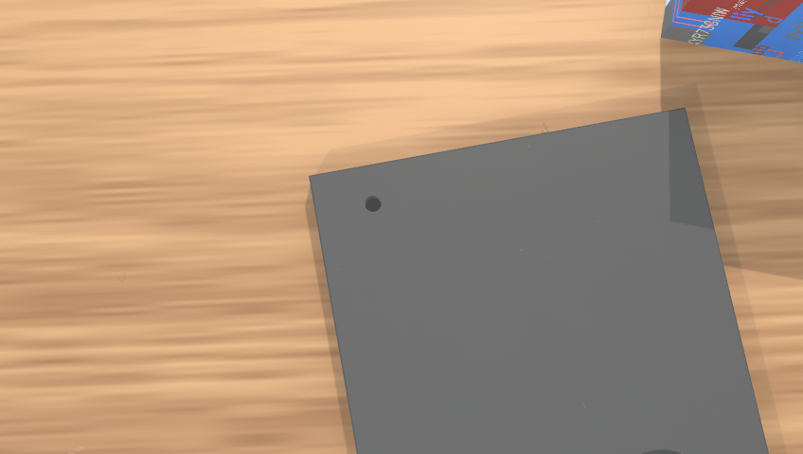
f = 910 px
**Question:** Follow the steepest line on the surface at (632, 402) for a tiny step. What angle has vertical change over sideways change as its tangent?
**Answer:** 0°.

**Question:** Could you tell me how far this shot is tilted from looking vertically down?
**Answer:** 9°.

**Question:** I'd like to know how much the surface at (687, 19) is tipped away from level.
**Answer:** 90°.

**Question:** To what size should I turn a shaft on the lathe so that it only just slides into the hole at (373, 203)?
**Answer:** 0.2 in.

